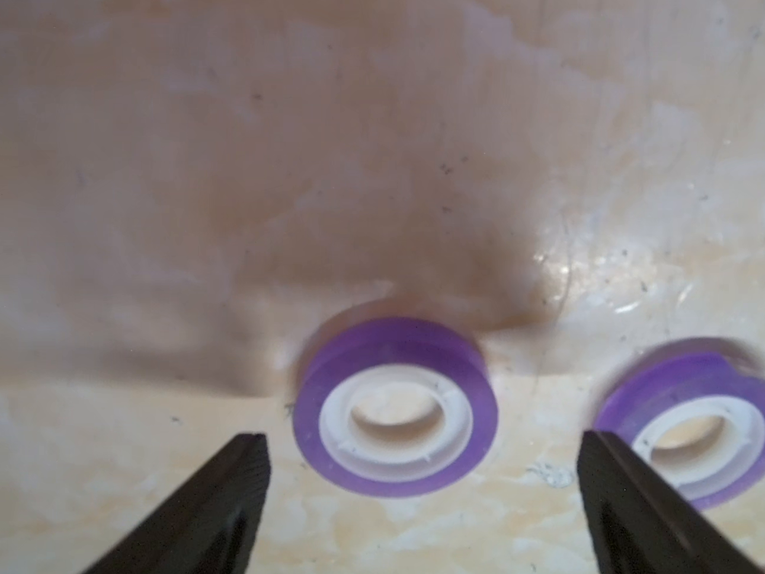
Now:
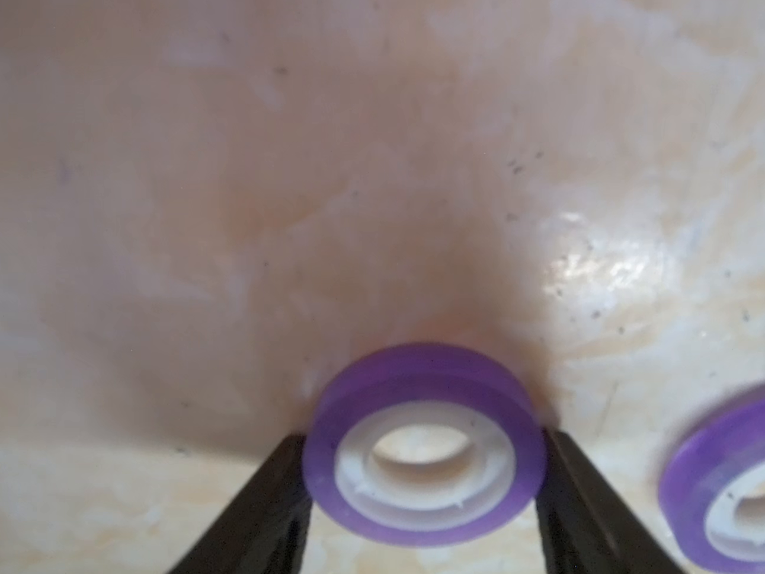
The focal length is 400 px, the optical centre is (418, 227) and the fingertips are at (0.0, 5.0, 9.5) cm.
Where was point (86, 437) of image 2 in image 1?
[92, 409]
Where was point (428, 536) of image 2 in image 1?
[401, 487]
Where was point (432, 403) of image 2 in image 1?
[399, 368]
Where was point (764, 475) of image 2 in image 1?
[670, 422]
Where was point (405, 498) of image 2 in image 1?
[381, 453]
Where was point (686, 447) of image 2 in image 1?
[609, 403]
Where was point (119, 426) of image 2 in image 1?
[122, 398]
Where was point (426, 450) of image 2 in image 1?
[396, 410]
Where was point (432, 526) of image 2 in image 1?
[405, 477]
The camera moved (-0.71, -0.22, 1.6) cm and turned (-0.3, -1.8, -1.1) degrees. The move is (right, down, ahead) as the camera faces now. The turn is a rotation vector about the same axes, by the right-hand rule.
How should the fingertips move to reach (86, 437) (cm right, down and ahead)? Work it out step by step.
In image 1: (92, 409)
Lens distortion: small
Corrected for the turn = (92, 409) rotated by (0.3, 1.8, 1.1) degrees = (110, 396)
Shift in y = 396 − 437 = -41 px
Pixels from centre = 396 − 227 = 169 px
Depth = (focal length × move down − pixels from centre × move ahead) / shift = (400 × (-0.22) − 169 × 1.6) / (-41) = (-88 − 270.4) / (-41) = -358.4 / (-41) = 8.7 cm
Right of the camera ≈ -7.3 cm
Down from the camera ≈ 4.3 cm
From the fingertips = (right, down, depth) − fingertips = (-7.3, 4.3, 8.7) − (0.0, 5.0, 9.5) = (-7.3, -0.7, -0.8) cm
If I closed now, would that point be between the fingertips? no
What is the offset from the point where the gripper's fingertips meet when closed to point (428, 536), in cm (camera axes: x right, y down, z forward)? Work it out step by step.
In image 1: (401, 487)
Lens distortion: small
Corrected for the turn = (401, 487) rotated by (0.3, 1.8, 1.1) degrees = (409, 484)
Shift in y = 484 − 536 = -52 px
Pixels from centre = 484 − 227 = 257 px
Depth = (focal length × move down − pixels from centre × move ahead) / shift = (400 × (-0.22) − 257 × 1.6) / (-52) = (-88 − 411.2) / (-52) = -499.2 / (-52) = 9.6 cm
Right of the camera ≈ 0.2 cm
Down from the camera ≈ 7.0 cm
From the fingertips = (right, down, depth) − fingertips = (0.2, 7.0, 9.6) − (0.0, 5.0, 9.5) = (0.2, 2.0, 0.1) cm
If I closed now, would that point be between the fingertips? maybe
